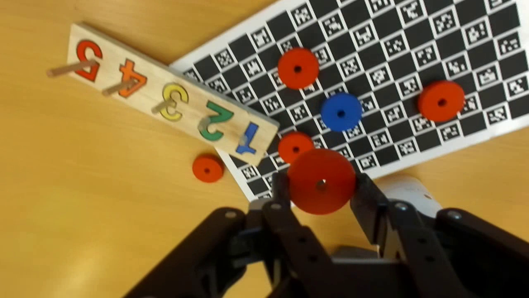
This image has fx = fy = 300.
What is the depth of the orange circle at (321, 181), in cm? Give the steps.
Actual size ≈ 3.6 cm
Opposite edges: (321, 148), (321, 214)
Apparent size = 214 - 148 = 66 px
Depth = focal length · actual size / apparent size = 300 · 3.6 / 66 = 16.4 cm
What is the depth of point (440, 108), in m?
0.27
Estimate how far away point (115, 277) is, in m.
0.49
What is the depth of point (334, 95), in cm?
28.3
